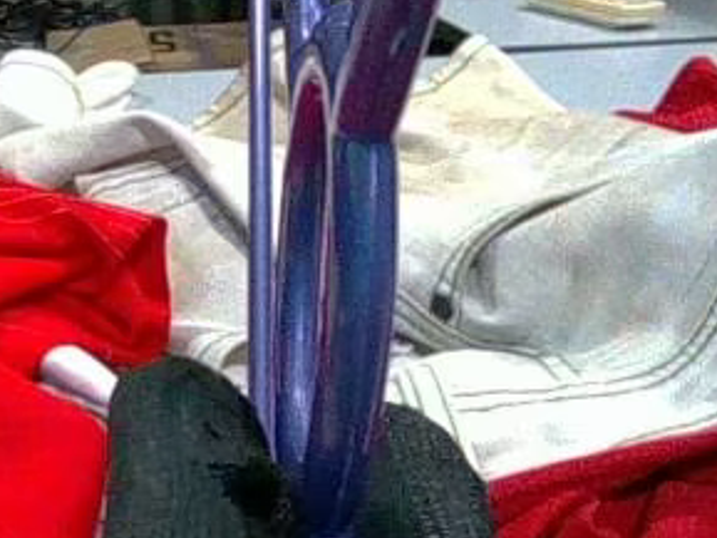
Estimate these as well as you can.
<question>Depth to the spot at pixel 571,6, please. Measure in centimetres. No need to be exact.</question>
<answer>~89 centimetres.</answer>
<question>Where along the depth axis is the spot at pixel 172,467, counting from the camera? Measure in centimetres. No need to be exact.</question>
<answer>~7 centimetres.</answer>
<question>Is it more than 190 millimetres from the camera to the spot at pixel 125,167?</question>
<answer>Yes.</answer>
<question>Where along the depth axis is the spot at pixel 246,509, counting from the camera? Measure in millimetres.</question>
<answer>~71 millimetres.</answer>
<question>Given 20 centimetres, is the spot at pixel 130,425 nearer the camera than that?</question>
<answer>Yes.</answer>
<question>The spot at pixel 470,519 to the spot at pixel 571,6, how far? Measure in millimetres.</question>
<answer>~860 millimetres.</answer>
